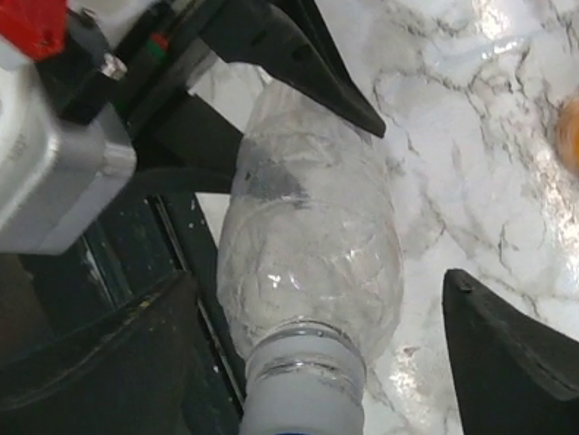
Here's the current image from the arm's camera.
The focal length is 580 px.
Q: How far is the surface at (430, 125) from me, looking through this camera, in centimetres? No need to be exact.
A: 37 cm.
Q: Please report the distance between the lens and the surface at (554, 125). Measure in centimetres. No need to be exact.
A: 34 cm.
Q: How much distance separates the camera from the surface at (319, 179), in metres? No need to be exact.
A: 0.19 m.
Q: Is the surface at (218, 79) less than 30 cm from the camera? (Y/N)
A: N.
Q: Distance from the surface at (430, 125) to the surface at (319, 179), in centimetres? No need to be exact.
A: 20 cm.
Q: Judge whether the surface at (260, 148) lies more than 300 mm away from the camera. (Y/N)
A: N.
